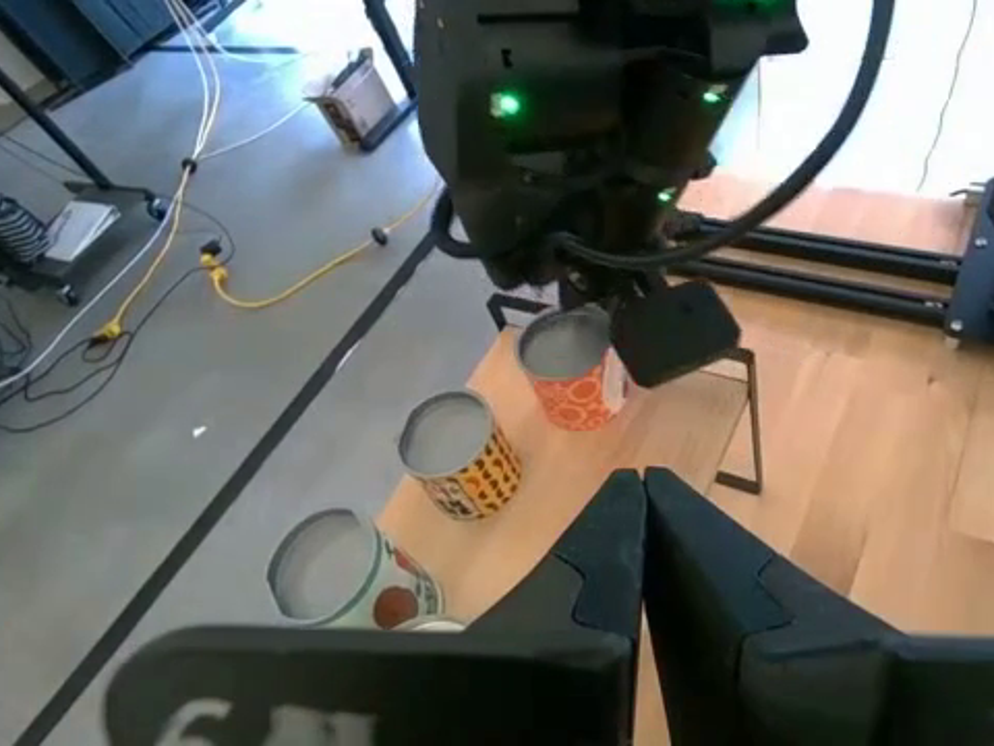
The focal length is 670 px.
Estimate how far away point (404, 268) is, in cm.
224.6
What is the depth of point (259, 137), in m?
3.080
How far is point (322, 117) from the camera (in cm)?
306.1
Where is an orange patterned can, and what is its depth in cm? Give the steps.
Pixel: (570, 361)
Endpoints: (554, 310), (591, 429)
Apparent span = sqrt((591 - 554)^2 + (429 - 310)^2) = 125 px
Real span ≈ 8.2 cm
Depth = focal length * real span / apparent span = 670 * 8.2 / 125 = 44.0 cm
